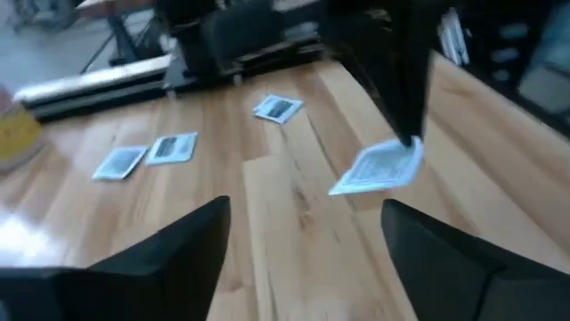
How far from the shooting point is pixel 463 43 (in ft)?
1.341

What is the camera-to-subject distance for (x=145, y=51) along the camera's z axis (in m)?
1.544

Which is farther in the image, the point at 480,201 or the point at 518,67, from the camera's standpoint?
the point at 518,67

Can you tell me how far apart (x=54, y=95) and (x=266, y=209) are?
47.1 centimetres

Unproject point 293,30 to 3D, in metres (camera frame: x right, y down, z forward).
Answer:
(0.003, -0.069, 0.150)

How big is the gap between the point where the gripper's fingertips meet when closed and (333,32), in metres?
0.093

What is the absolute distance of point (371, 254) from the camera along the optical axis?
225 millimetres

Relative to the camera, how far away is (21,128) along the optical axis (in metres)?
0.393

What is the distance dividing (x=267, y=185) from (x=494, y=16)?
1.629 ft

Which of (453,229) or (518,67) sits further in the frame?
(518,67)

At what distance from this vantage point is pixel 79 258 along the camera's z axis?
26.7 cm

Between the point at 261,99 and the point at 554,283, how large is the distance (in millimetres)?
397

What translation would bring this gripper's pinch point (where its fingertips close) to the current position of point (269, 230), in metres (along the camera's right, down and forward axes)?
(-0.026, 0.041, 0.147)

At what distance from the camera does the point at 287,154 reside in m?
0.325

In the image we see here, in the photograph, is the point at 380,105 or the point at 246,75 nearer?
the point at 380,105

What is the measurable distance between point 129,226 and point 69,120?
303mm

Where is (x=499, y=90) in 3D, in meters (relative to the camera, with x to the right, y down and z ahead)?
(0.256, -0.088, 0.344)

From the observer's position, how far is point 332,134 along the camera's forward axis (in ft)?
1.104

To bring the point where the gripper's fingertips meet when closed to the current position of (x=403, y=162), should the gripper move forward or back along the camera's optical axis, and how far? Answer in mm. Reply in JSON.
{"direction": "forward", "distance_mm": 54}

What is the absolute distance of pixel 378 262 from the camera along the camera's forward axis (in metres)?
0.220

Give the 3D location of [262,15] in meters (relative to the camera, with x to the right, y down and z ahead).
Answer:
(-0.012, -0.075, 0.146)

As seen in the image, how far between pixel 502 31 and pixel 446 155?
1.244ft

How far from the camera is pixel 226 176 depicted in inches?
12.41

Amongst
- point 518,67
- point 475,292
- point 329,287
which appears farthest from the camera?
point 518,67

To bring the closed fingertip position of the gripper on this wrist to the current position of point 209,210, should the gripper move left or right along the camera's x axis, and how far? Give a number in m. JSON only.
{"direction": "left", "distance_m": 0.034}

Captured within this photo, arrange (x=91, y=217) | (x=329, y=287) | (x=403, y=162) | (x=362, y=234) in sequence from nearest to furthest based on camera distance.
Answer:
1. (x=403, y=162)
2. (x=329, y=287)
3. (x=362, y=234)
4. (x=91, y=217)

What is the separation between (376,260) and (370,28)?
0.164 metres
